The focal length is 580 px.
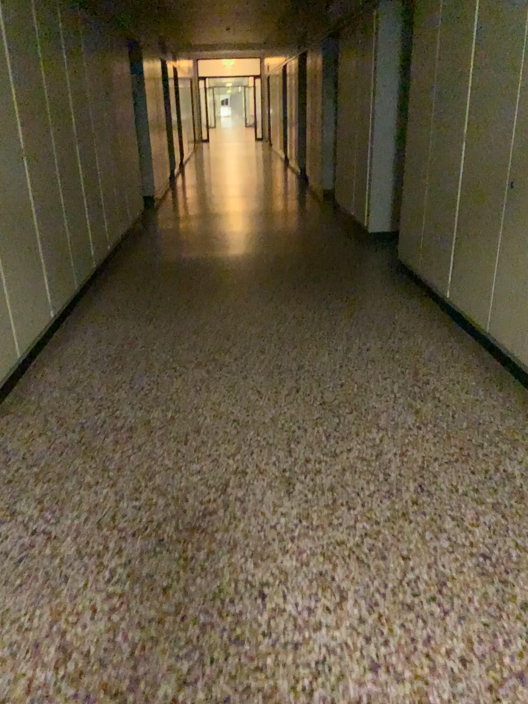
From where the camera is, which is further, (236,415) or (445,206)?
(445,206)

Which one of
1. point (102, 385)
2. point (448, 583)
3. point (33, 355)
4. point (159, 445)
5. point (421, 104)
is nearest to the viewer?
point (448, 583)

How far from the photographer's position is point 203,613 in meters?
1.72

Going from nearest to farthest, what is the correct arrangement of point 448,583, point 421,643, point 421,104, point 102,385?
1. point 421,643
2. point 448,583
3. point 102,385
4. point 421,104

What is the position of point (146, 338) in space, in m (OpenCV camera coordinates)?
(-0.76, -0.04, 3.77)

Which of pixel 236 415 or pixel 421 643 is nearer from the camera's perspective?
pixel 421 643

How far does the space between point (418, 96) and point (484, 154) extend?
132cm

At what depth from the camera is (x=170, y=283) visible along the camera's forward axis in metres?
4.91

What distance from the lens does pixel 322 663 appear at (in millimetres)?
1553

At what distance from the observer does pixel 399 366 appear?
326cm

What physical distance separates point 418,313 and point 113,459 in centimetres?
243

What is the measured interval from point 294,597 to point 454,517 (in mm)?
675

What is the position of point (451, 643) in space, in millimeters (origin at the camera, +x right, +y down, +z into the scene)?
(514, 817, 1595)

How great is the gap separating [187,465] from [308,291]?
2.42 m

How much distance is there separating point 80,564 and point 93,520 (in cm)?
22

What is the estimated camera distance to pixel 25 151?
3.30m

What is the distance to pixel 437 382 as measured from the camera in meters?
3.06

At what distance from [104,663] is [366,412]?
1626 mm

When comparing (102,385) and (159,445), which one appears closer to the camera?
(159,445)

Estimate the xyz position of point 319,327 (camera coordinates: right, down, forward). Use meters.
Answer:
(0.37, -0.11, 3.87)

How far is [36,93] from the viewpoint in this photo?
357cm

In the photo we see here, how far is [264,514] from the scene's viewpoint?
2129mm

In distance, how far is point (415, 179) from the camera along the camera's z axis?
14.3 ft
